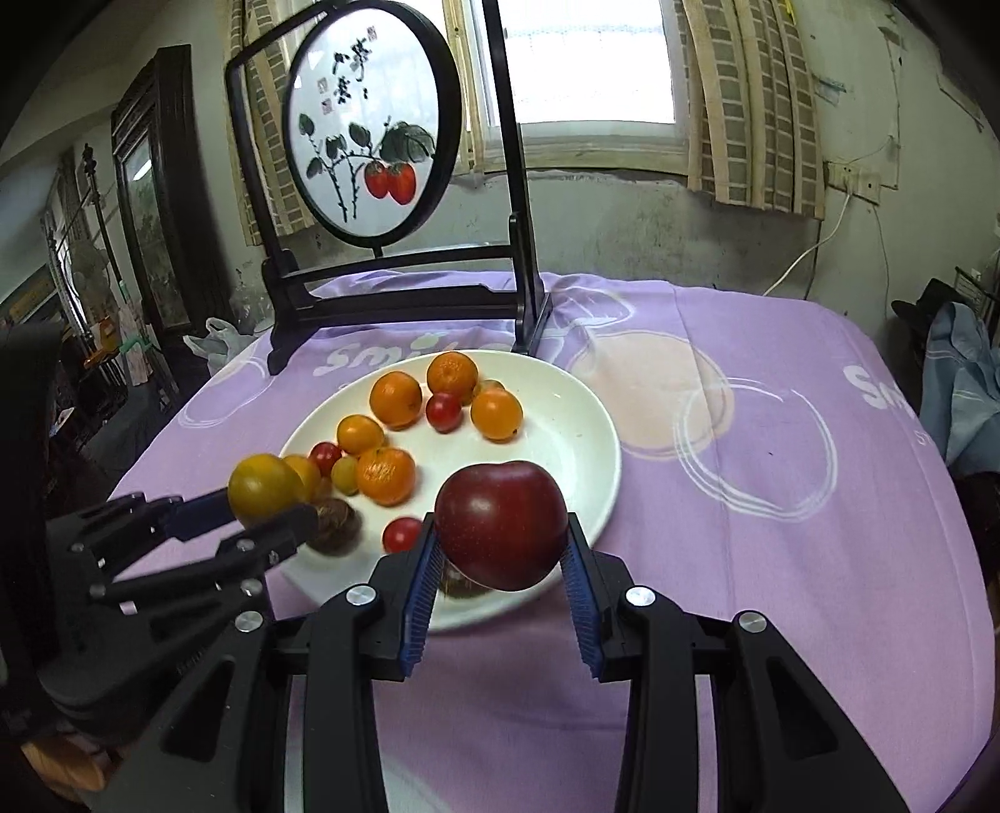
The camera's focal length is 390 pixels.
Query: Which way, left or right in the camera's view, would the orange at pixel [266, 488] move if kicked on the side turned toward the dark red plum?
a) left b) right
Result: a
Query: Under the convention that brightness falls off with distance from the lens in a depth image, which object shows up more brightly, the orange at pixel [266, 488] or the dark red plum?
a) the dark red plum b) the orange
Result: a
Query: To tow the orange at pixel [266, 488] over to the dark red plum, which way should the robot drag it, right or left?
a) right b) left
Result: a
